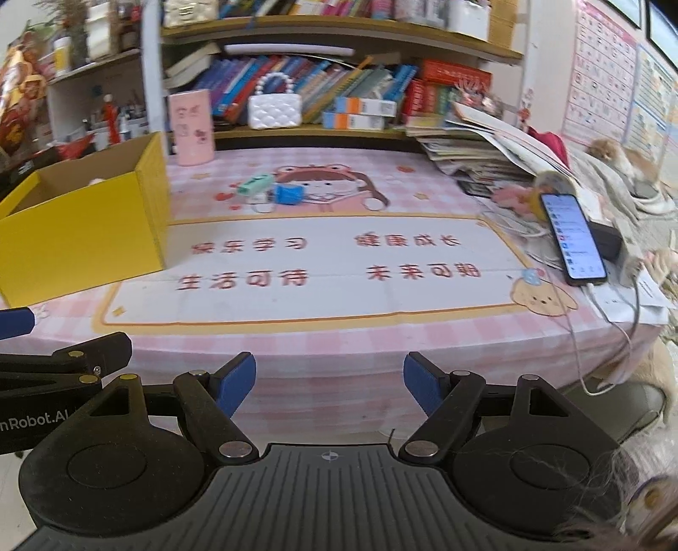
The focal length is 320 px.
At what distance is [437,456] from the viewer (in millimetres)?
54

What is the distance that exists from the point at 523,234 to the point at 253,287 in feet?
1.25

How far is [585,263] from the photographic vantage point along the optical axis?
32.3 centimetres

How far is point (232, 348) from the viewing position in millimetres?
242

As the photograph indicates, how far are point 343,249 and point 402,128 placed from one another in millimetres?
441

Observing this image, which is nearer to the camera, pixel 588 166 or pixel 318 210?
pixel 318 210

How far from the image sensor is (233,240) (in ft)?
1.19

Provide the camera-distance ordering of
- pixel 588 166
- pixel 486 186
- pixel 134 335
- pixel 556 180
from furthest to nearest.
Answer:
1. pixel 588 166
2. pixel 486 186
3. pixel 556 180
4. pixel 134 335

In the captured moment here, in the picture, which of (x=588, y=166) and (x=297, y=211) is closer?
(x=297, y=211)

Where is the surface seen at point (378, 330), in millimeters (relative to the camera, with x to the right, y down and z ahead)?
(42, 40, 265)

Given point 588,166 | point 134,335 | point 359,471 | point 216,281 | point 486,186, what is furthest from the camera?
point 588,166

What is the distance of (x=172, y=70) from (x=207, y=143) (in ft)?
0.85

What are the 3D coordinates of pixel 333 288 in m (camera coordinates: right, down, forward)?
(0.005, 0.005, 0.303)

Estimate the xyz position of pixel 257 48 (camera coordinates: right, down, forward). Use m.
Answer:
(-0.165, -0.541, 0.571)

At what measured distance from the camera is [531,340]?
0.26m

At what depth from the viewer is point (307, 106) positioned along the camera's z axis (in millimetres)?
690

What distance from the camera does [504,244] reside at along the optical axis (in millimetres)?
388

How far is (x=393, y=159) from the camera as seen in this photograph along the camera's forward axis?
642 mm

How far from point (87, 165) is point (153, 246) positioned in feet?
0.80

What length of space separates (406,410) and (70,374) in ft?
0.92

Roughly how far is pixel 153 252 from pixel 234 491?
309mm

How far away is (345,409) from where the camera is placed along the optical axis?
0.28 meters

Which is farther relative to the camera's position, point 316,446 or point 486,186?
point 486,186
